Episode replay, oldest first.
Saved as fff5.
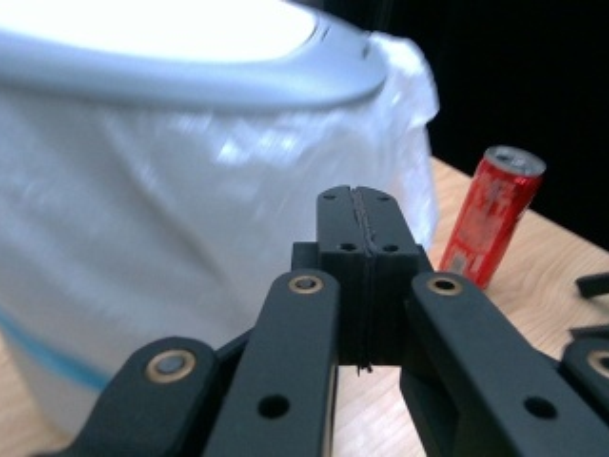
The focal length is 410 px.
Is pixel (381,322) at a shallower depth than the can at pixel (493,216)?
yes
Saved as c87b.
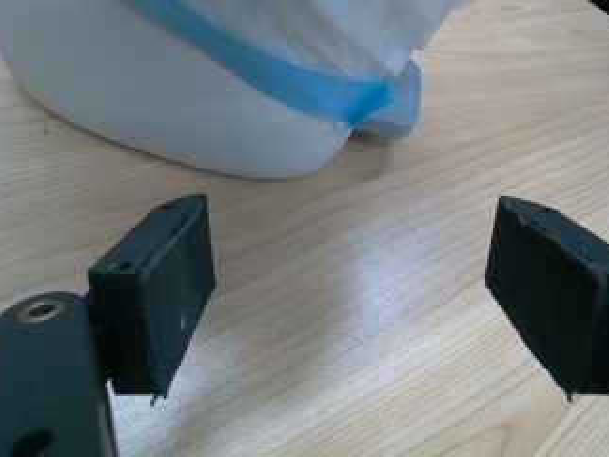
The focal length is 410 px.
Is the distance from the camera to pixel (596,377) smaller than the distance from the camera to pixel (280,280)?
yes
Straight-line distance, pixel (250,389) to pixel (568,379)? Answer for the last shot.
10.6 centimeters
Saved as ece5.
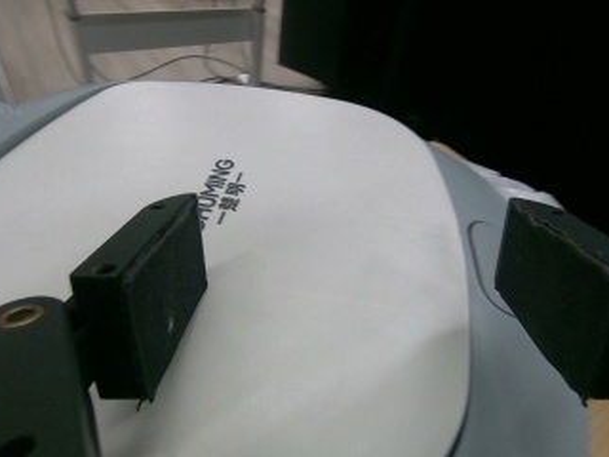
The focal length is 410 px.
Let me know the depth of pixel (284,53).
202.9 centimeters
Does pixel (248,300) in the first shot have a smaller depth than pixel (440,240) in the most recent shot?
no
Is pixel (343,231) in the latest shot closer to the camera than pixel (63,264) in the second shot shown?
yes
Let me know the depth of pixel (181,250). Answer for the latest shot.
8.8 centimeters
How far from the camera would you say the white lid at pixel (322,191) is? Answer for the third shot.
13.9 centimeters
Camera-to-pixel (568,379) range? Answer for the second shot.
7.9 centimeters
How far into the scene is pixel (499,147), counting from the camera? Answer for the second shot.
27.3 centimeters
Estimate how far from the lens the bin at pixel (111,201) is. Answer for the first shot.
13.3 centimeters
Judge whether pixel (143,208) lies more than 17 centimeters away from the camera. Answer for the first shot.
no
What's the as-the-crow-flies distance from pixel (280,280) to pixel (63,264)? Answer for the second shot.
8.4 centimeters
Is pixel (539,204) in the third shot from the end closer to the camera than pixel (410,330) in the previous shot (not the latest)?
no
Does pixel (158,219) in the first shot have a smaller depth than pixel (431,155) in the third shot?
yes
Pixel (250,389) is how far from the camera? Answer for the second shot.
15.1 centimeters
